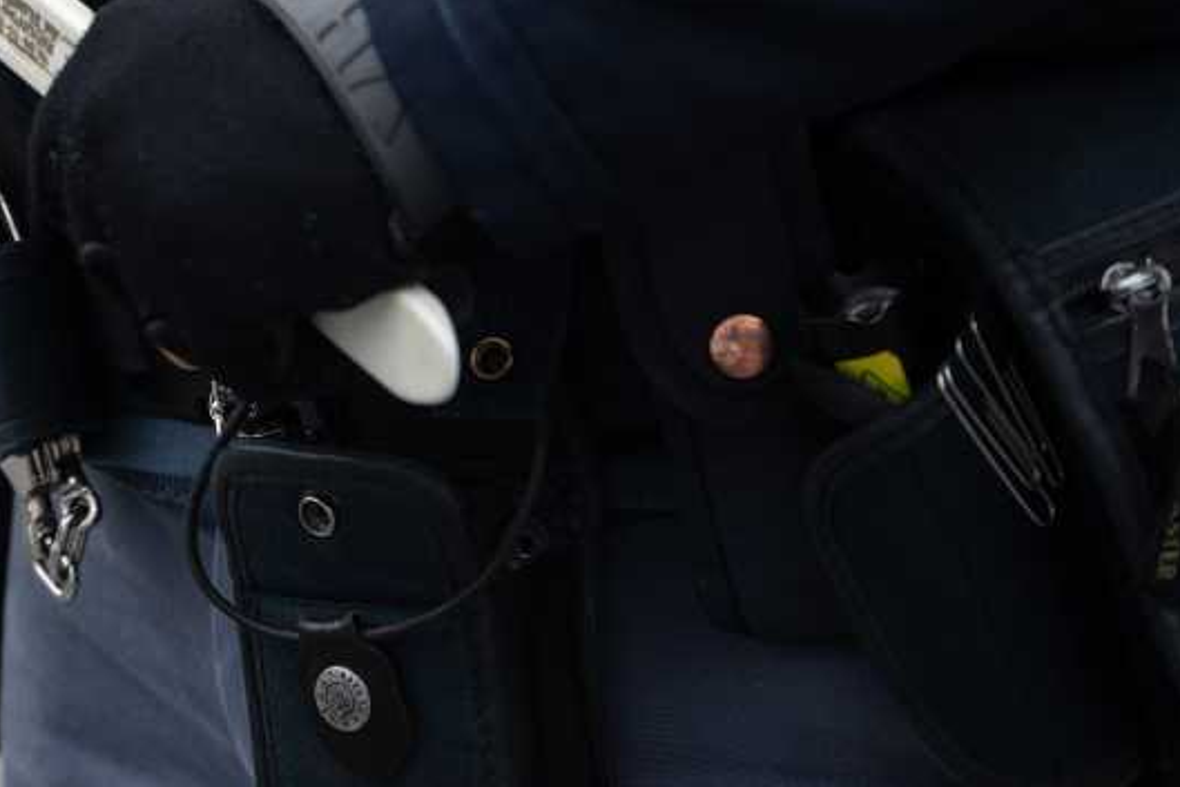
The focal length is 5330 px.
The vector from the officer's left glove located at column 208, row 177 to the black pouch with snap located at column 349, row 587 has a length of 13.5 cm.
